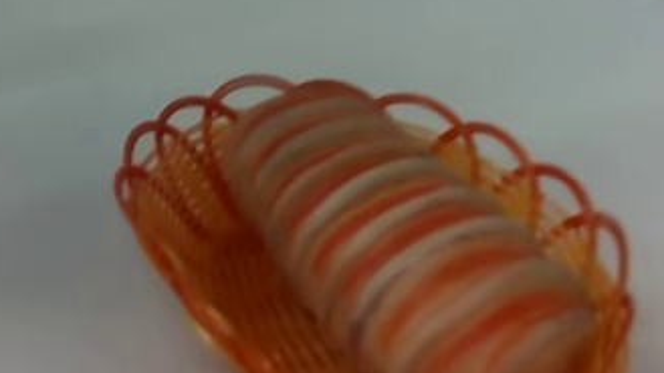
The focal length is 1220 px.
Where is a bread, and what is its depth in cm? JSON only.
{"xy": [430, 285], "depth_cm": 31.8}
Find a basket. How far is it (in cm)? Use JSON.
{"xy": [188, 224], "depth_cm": 40.9}
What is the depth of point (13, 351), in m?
0.390
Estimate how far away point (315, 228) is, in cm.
35.2
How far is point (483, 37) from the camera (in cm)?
57.6
